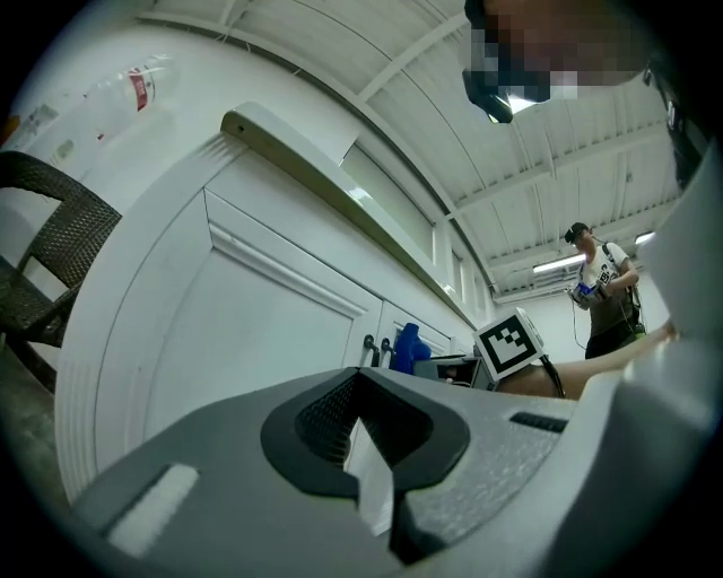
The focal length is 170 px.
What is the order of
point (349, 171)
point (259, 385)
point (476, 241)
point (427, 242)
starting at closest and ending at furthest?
point (259, 385), point (349, 171), point (427, 242), point (476, 241)

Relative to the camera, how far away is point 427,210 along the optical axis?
89.98 inches

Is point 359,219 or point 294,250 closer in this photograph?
point 294,250

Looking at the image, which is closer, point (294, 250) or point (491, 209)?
point (294, 250)

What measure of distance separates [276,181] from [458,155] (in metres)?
2.506

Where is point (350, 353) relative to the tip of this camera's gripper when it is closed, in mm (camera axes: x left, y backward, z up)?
(20, -113, -40)

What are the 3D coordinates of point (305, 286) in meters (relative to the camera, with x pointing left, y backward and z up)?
(0.065, -0.198, -0.001)

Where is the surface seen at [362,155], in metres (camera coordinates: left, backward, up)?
(-0.026, -1.628, 1.452)

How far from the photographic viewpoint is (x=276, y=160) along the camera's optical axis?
0.188 m

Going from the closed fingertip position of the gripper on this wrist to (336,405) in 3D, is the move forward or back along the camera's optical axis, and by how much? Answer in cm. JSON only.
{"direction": "back", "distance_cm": 3.1}

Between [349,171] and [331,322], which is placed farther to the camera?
[349,171]

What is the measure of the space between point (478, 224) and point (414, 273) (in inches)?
119.44

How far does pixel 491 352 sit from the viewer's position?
6.41 inches

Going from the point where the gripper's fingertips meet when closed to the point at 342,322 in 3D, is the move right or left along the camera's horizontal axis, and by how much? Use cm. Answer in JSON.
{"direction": "left", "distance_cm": 3.1}

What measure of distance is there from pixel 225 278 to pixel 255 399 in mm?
131

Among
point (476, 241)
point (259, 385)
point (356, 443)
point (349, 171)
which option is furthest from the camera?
point (476, 241)

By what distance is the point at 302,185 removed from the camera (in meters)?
0.219

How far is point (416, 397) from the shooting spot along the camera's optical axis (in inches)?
2.69

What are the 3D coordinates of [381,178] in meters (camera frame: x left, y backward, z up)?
(-0.245, -1.758, 1.220)

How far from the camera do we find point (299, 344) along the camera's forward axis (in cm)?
18.2

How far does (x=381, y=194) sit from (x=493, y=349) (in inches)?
71.47

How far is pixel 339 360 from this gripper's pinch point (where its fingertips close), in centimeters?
11.5

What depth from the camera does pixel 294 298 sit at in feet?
0.622

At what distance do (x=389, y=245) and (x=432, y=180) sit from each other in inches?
89.20

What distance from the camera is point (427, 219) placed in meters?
2.393

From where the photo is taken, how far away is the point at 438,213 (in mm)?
2309

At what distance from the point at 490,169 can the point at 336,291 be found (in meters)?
2.779
